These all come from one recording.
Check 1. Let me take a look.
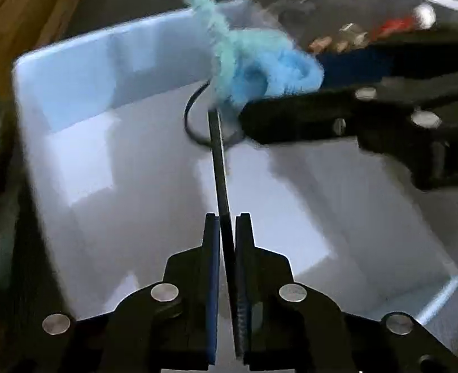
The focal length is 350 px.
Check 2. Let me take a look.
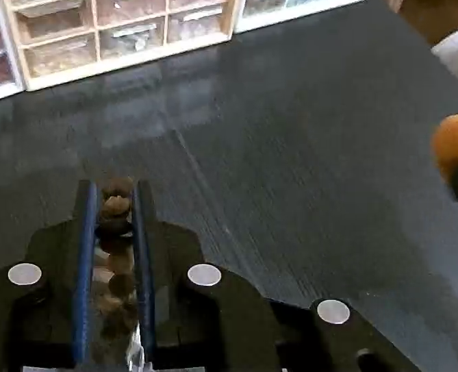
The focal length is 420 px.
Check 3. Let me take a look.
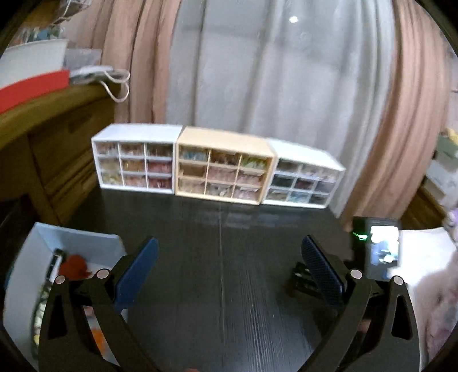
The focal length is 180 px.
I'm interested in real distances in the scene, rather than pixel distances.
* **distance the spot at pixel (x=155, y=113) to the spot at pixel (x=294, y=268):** 28.7 inches
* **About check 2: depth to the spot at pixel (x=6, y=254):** 9.2 inches
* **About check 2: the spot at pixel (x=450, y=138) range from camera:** 6.0 inches
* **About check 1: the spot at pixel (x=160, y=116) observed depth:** 9.2 inches
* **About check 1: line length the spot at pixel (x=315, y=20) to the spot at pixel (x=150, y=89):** 8.0 inches
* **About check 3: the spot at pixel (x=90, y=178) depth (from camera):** 16.7 inches
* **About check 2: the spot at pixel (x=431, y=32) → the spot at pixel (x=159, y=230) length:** 53.1 inches
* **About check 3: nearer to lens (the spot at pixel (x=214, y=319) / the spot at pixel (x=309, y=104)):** the spot at pixel (x=214, y=319)
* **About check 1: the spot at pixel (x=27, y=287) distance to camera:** 6.9 inches
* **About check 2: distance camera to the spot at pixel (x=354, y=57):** 14.6 inches
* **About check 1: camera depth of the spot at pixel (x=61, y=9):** 20.0 inches
